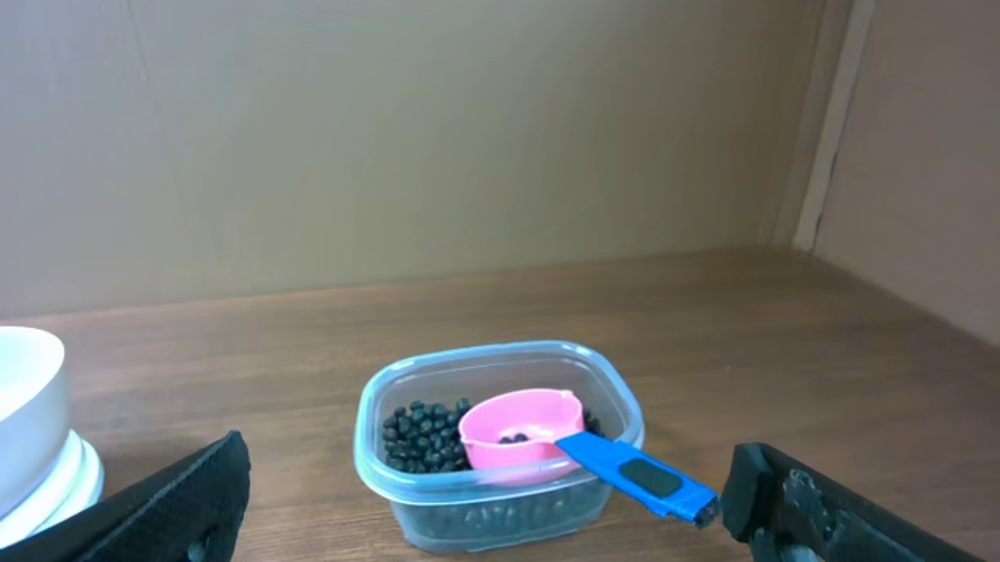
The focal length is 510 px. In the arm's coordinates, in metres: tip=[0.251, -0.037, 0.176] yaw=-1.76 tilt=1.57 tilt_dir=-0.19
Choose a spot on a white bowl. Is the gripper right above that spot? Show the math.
White bowl: at (25, 461)
Spot straight below the gripper: below the picture
Error right in the picture ≈ -0.254 m
Error up in the picture ≈ 0.130 m
Picture right, in the arm's axes = (cos(yaw), sin(yaw)) = (cos(-1.76), sin(-1.76)) = (-0.188, -0.982)
Picture up, in the arm's axes = (-sin(yaw), cos(yaw)) = (0.982, -0.188)
Move = error right × picture right + error up × picture up = -0.254 × (-0.188, -0.982) + 0.130 × (0.982, -0.188) = (0.175, 0.225) m
Goal = tip + move = (0.251, -0.037) + (0.175, 0.225) = (0.426, 0.188) m
Length of the move = √(0.175² + 0.225²) = 0.285 m
Lined up (within 0.02 m)? 0.285 ≥ 0.02, so no
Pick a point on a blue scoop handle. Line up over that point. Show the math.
Blue scoop handle: at (650, 481)
Spot straight below the gripper: below the picture
Error right in the picture ≈ 0.064 m
Error up in the picture ≈ 0.088 m
Picture right, in the arm's axes = (cos(yaw), sin(yaw)) = (cos(-1.76), sin(-1.76)) = (-0.188, -0.982)
Picture up, in the arm's axes = (-sin(yaw), cos(yaw)) = (0.982, -0.188)
Move = error right × picture right + error up × picture up = 0.064 × (-0.188, -0.982) + 0.088 × (0.982, -0.188) = (0.074, -0.079) m
Goal = tip + move = (0.251, -0.037) + (0.074, -0.079) = (0.325, -0.116) m
Length of the move = √(0.074² + (-0.079)²) = 0.108 m
Lined up before the move (within 0.02 m)? 0.108 ≥ 0.02, so no
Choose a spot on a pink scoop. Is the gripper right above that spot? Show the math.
Pink scoop: at (539, 412)
Spot straight below the gripper: below the picture
Error right in the picture ≈ 0.025 m
Error up in the picture ≈ 0.194 m
Picture right, in the arm's axes = (cos(yaw), sin(yaw)) = (cos(-1.76), sin(-1.76)) = (-0.188, -0.982)
Picture up, in the arm's axes = (-sin(yaw), cos(yaw)) = (0.982, -0.188)
Move = error right × picture right + error up × picture up = 0.025 × (-0.188, -0.982) + 0.194 × (0.982, -0.188) = (0.186, -0.061) m
Goal = tip + move = (0.251, -0.037) + (0.186, -0.061) = (0.437, -0.098) m
Length of the move = √(0.186² + (-0.061)²) = 0.196 m
Lined up (within 0.02 m)? 0.196 ≥ 0.02, so no
